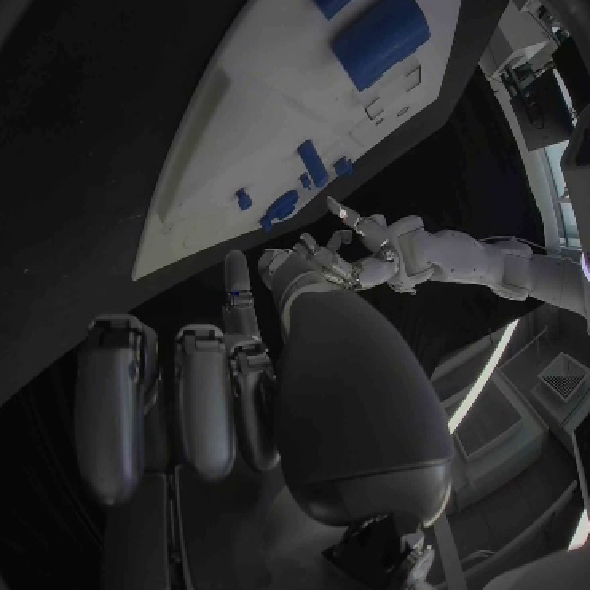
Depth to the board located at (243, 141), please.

Roughly 12.9 centimetres

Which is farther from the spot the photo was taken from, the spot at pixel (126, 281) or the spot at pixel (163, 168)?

The spot at pixel (126, 281)

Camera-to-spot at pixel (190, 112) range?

Roughly 9.6 centimetres

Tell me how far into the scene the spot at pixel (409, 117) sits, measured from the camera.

Roughly 30.1 centimetres

